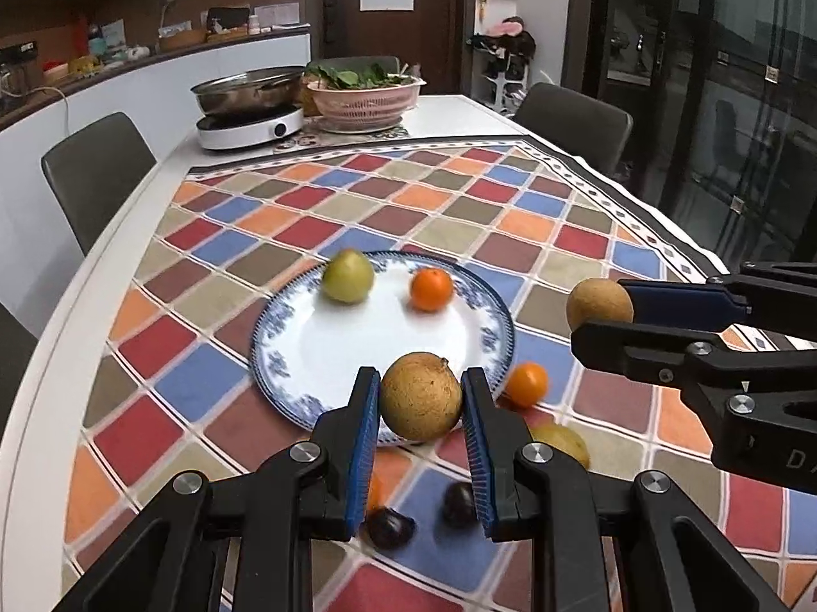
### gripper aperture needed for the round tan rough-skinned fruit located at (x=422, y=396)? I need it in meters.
0.023 meters

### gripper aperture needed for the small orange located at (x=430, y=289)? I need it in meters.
0.040 meters

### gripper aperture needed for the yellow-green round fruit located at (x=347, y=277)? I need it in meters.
0.046 meters

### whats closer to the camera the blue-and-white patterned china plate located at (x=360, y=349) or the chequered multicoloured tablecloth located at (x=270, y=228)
The blue-and-white patterned china plate

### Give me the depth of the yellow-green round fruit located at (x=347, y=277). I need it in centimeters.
34.0 centimeters

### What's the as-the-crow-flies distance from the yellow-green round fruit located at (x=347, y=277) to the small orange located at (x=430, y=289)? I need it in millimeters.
73 millimeters

